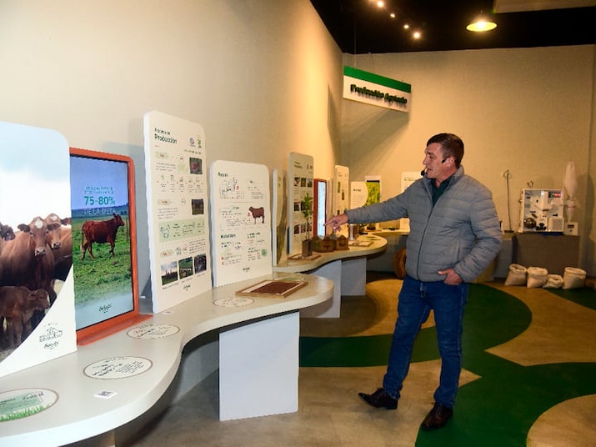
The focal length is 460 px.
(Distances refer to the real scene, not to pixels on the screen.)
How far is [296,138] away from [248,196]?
2.45m

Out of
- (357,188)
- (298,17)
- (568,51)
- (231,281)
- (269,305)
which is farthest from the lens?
(568,51)

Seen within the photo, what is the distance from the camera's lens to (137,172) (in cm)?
245

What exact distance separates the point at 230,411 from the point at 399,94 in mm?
6146

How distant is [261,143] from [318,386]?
202 centimetres

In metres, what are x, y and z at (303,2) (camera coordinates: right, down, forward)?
(0.06, -2.46, 5.16)

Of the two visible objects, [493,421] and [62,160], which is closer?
[62,160]

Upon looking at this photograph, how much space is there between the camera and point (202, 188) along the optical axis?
2331 mm

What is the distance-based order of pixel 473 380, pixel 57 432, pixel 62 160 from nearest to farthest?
1. pixel 57 432
2. pixel 62 160
3. pixel 473 380

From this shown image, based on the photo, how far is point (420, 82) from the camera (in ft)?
26.2

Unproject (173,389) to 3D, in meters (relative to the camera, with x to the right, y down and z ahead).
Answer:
(-0.77, 1.03, 2.89)

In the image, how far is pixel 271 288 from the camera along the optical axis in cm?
247

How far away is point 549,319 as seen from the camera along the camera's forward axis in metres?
4.99

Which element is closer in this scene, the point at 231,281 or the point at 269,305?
the point at 269,305

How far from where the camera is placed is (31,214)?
1339mm

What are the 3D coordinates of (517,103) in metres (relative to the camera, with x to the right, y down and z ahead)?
(3.61, -1.97, 7.68)

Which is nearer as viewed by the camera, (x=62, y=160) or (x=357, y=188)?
(x=62, y=160)

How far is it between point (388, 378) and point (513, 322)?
262cm

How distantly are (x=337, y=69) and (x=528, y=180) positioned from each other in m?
3.64

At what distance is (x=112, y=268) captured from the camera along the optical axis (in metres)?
1.75

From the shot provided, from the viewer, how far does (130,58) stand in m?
2.28

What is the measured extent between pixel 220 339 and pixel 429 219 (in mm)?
1390

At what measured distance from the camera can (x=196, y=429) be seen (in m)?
2.61
